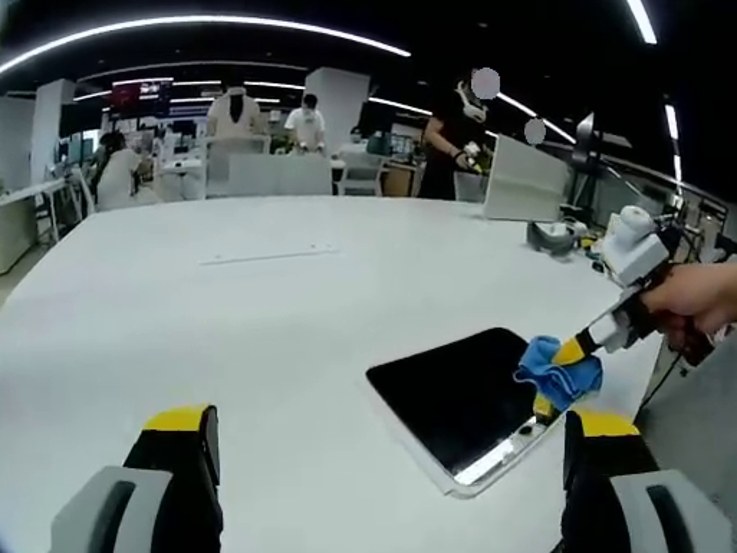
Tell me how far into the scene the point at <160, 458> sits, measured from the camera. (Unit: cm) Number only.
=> 6.2
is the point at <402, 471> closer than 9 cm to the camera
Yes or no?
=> no
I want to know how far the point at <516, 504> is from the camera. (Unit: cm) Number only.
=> 16.6
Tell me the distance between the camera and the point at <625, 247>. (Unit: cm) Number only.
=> 22.9
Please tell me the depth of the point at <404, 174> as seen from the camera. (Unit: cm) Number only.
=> 477.1
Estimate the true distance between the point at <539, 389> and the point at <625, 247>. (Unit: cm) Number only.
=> 18.5
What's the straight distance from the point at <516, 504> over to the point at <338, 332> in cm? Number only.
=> 28.1
